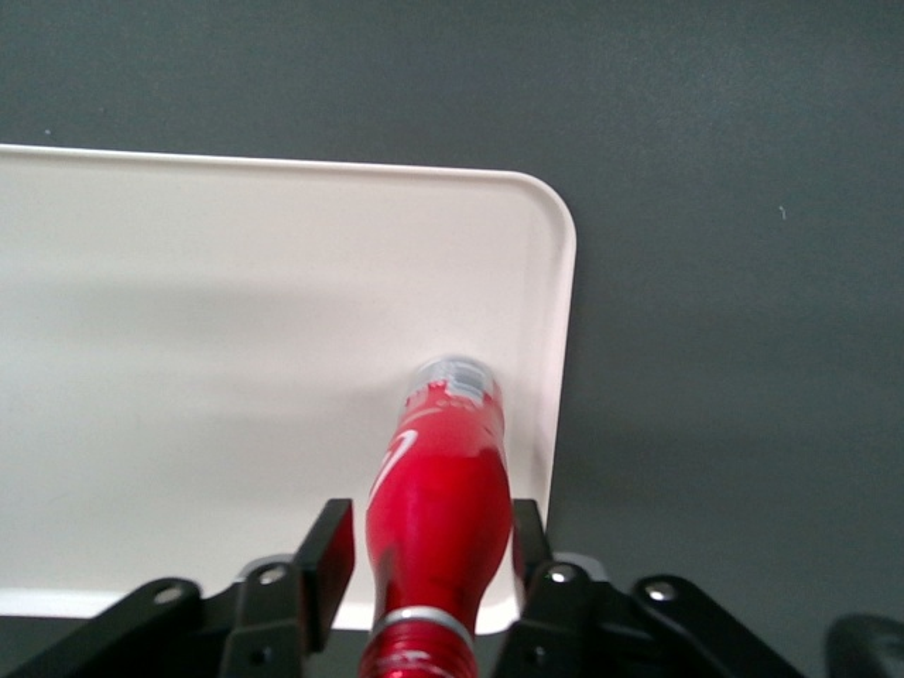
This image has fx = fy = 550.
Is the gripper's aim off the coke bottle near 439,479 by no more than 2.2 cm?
yes

